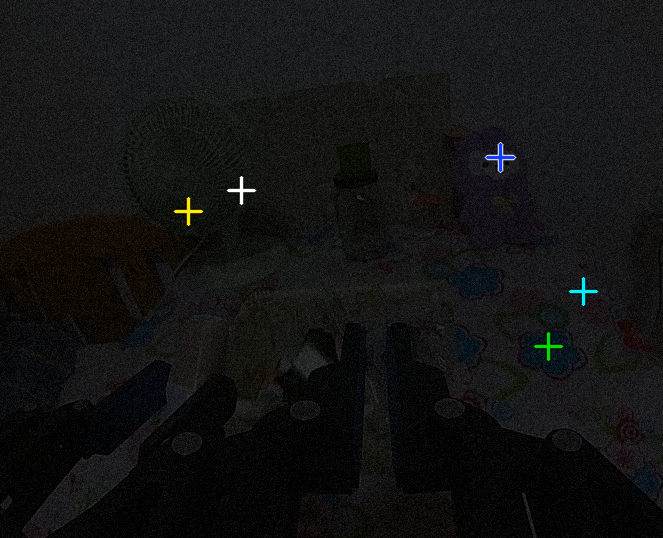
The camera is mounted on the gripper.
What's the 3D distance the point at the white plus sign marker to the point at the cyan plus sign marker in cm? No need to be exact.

50

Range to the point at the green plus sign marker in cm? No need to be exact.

37

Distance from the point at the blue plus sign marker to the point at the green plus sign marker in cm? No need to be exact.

35

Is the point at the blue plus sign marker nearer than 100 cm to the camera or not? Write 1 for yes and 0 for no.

1

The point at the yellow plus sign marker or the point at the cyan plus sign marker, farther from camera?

point at the yellow plus sign marker

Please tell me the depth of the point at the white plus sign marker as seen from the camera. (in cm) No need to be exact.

53

